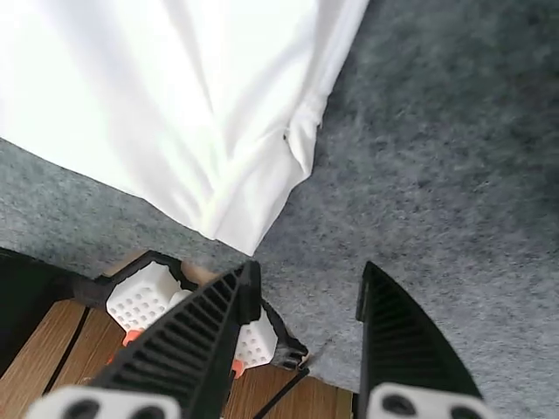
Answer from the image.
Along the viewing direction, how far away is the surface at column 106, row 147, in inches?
About 6.9 in
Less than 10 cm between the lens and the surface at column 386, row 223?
No
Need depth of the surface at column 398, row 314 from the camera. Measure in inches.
About 4.0 in
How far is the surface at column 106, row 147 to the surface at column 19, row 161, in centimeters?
About 5.4 cm
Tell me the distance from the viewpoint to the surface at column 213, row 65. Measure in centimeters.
About 13.9 cm
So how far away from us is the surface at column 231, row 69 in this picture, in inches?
About 5.4 in
